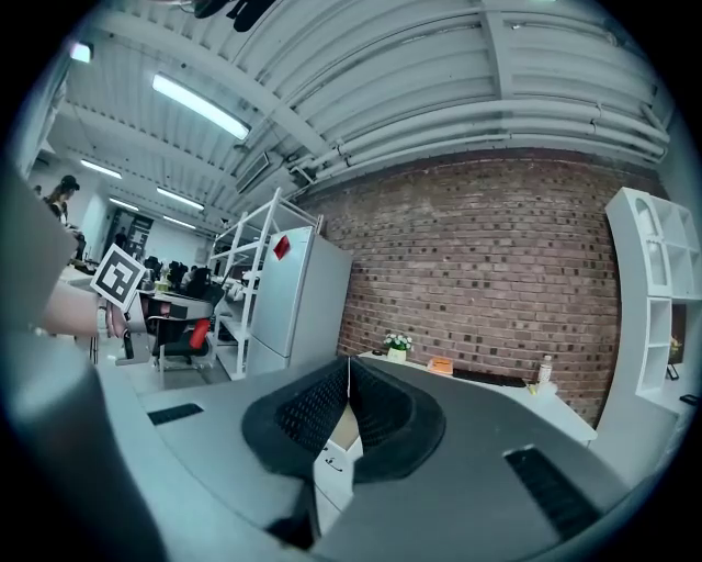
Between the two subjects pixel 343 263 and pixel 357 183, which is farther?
pixel 357 183

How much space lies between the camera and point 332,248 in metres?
1.223

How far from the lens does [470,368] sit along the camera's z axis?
2.766 feet

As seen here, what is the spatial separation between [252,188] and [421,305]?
2.919m

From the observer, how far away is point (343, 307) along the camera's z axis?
1.408 meters

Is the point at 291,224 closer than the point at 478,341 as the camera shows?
No

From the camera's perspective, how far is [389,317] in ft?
4.021

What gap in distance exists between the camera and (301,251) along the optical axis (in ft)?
3.335

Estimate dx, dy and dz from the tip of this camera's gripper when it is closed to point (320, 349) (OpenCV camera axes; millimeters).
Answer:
(-232, 493, 1079)

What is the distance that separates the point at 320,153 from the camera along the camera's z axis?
1696mm

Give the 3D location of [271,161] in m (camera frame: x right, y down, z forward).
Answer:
(-1.026, -1.460, 1.741)

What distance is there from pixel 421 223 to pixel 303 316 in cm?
112.2

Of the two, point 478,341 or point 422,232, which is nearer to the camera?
point 478,341

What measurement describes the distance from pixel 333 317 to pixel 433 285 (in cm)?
78.9

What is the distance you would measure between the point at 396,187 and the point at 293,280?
1259mm

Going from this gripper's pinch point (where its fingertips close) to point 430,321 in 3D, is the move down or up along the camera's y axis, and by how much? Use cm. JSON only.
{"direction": "down", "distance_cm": 24.7}

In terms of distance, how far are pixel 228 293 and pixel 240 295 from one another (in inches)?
9.85

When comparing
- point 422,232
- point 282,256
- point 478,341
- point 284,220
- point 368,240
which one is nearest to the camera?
point 478,341

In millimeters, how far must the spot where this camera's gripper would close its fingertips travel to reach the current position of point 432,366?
1056

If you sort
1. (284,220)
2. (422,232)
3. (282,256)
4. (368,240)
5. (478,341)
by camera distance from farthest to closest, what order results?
1. (284,220)
2. (368,240)
3. (422,232)
4. (282,256)
5. (478,341)

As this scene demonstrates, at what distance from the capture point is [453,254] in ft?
3.481

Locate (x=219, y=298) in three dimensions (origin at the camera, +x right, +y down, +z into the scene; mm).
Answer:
(-1119, 176, 1184)

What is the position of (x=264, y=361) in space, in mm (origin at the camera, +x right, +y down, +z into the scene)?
(-607, 586, 1005)

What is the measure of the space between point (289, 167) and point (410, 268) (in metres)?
1.999

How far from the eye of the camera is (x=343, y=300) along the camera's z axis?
54.96 inches

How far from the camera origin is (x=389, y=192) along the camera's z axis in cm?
147.6

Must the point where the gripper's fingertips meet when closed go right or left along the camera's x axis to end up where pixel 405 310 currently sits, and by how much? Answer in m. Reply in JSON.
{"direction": "right", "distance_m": 0.392}
